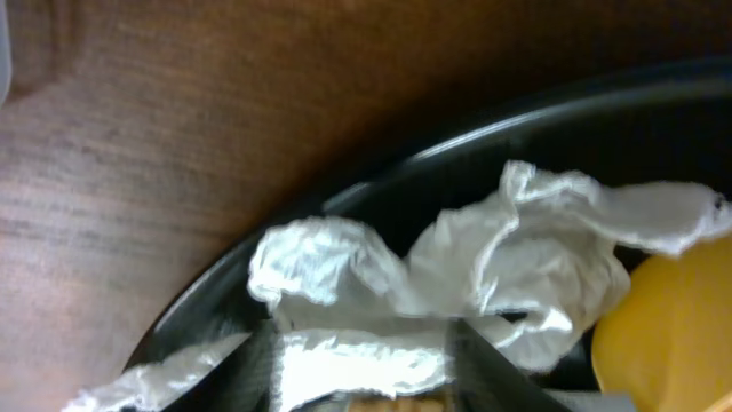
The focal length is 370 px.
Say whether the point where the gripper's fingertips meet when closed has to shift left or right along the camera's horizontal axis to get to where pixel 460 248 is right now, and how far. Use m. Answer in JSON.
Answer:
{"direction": "right", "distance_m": 0.024}

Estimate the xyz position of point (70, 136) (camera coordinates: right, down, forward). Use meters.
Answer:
(-0.077, -0.018, 0.095)

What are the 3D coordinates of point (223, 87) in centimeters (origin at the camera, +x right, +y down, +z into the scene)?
(-3.6, -3.0, 9.2)

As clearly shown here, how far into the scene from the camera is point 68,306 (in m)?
0.120

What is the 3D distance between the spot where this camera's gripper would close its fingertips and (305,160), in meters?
0.050

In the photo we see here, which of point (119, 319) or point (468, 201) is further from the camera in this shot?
point (119, 319)

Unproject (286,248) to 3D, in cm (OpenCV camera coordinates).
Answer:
(-1.9, 1.0, 8.7)

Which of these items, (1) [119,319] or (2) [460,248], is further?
(1) [119,319]

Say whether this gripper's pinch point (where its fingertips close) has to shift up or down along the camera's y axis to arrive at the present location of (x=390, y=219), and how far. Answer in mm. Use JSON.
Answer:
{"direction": "up", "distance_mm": 30}

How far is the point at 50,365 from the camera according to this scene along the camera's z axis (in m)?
0.132

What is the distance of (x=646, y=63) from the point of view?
9.6 cm

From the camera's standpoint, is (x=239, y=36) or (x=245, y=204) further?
(x=245, y=204)

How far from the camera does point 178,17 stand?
8.4 centimetres

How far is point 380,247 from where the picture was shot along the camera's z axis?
93 mm

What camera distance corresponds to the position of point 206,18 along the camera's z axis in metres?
0.084

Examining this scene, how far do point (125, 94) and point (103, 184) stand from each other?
0.027m

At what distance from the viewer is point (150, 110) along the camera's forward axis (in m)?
0.093

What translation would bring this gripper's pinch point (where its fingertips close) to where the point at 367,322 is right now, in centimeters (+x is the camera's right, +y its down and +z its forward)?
(0.1, -0.4, 0.0)

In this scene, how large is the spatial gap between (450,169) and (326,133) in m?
0.034

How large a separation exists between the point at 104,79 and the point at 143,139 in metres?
0.016

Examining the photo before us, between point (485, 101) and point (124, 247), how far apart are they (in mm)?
113

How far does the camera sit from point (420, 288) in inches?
3.71

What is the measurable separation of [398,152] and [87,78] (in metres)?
0.077

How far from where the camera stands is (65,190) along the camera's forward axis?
0.101m
